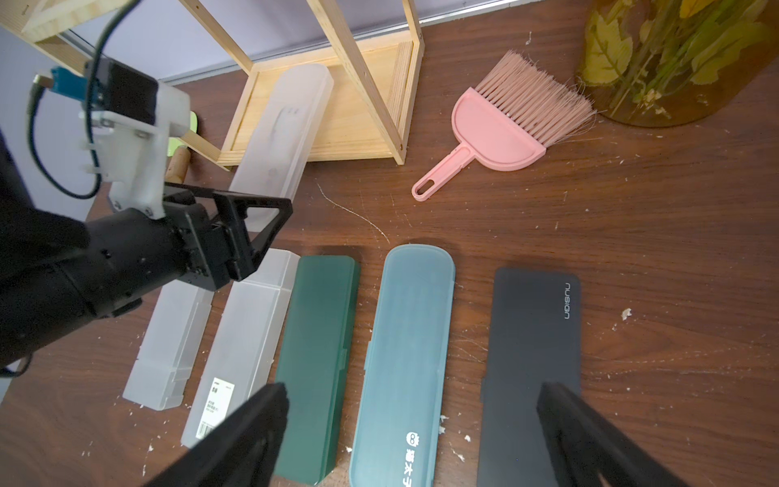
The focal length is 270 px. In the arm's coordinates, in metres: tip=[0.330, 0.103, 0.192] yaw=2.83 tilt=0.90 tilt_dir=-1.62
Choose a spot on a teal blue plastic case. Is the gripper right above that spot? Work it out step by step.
Teal blue plastic case: at (396, 433)
Where the gripper would land: (460, 379)
Error right in the picture ≈ -0.058 m
Error up in the picture ≈ -0.041 m
Picture right, in the arm's axes = (cos(yaw), sin(yaw)) = (cos(2.83), sin(2.83)) = (-0.952, 0.307)
Picture up, in the arm's axes = (-sin(yaw), cos(yaw)) = (-0.307, -0.952)
Move = error right * picture right + error up * picture up = -0.058 * (-0.952, 0.307) + (-0.041) * (-0.307, -0.952) = (0.068, 0.021) m
New position = tip + move = (0.330, 0.103) + (0.068, 0.021) = (0.398, 0.124) m
Length of the move = sqrt(0.068^2 + 0.021^2) = 0.071 m
Lined up (within 0.02 m)? 0.071 >= 0.02, so no
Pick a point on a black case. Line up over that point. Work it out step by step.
Black case: at (534, 356)
Where the gripper would land: (460, 379)
Error right in the picture ≈ 0.062 m
Error up in the picture ≈ 0.018 m
Picture right, in the arm's axes = (cos(yaw), sin(yaw)) = (cos(2.83), sin(2.83)) = (-0.952, 0.307)
Picture up, in the arm's axes = (-sin(yaw), cos(yaw)) = (-0.307, -0.952)
Move = error right * picture right + error up * picture up = 0.062 * (-0.952, 0.307) + 0.018 * (-0.307, -0.952) = (-0.065, 0.002) m
New position = tip + move = (0.330, 0.103) + (-0.065, 0.002) = (0.265, 0.105) m
Length of the move = sqrt((-0.065)^2 + 0.002^2) = 0.065 m
Lined up to begin with (within 0.02 m)? 0.065 >= 0.02, so no
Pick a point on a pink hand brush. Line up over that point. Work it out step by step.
Pink hand brush: at (520, 112)
Where the gripper would land: (460, 379)
Error right in the picture ≈ 0.090 m
Error up in the picture ≈ 0.260 m
Picture right, in the arm's axes = (cos(yaw), sin(yaw)) = (cos(2.83), sin(2.83)) = (-0.952, 0.307)
Picture up, in the arm's axes = (-sin(yaw), cos(yaw)) = (-0.307, -0.952)
Move = error right * picture right + error up * picture up = 0.090 * (-0.952, 0.307) + 0.260 * (-0.307, -0.952) = (-0.165, -0.220) m
New position = tip + move = (0.330, 0.103) + (-0.165, -0.220) = (0.165, -0.117) m
Length of the move = sqrt((-0.165)^2 + (-0.220)^2) = 0.275 m
Lined up to begin with (within 0.02 m)? 0.275 >= 0.02, so no
